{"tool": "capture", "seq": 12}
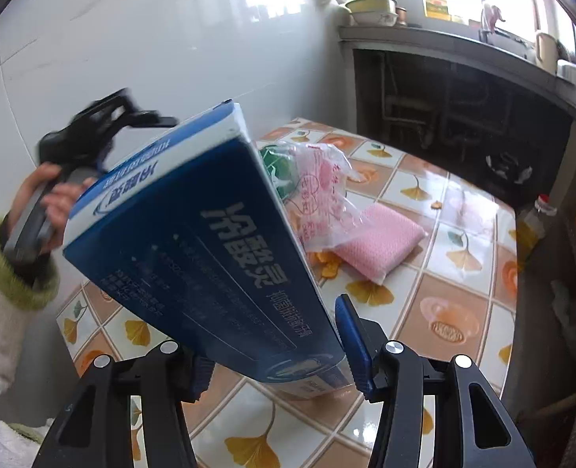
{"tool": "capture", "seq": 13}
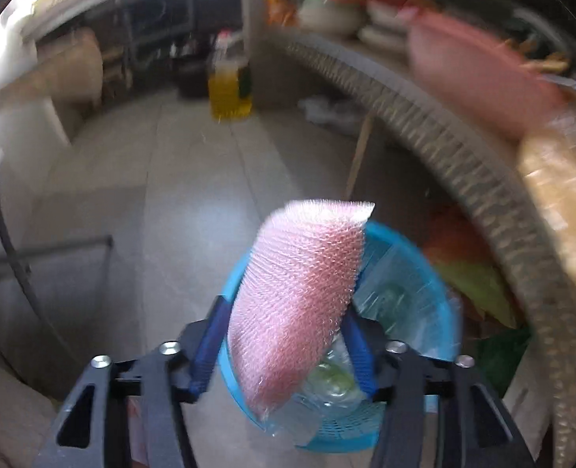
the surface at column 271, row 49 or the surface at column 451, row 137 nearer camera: the surface at column 451, row 137
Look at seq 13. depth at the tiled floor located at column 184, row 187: 612 mm
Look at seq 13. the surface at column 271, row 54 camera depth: 691 mm
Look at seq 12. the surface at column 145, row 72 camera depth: 297 mm
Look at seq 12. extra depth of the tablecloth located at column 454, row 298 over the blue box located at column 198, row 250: 204 mm
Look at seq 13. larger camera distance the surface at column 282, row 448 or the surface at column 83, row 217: the surface at column 83, row 217
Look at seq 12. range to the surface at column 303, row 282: 66 mm
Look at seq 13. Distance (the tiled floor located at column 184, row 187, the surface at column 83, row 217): 349 mm
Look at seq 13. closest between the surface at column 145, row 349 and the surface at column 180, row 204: the surface at column 145, row 349
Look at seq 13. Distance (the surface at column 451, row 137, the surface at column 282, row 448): 491 mm
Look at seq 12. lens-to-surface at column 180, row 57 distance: 339 mm
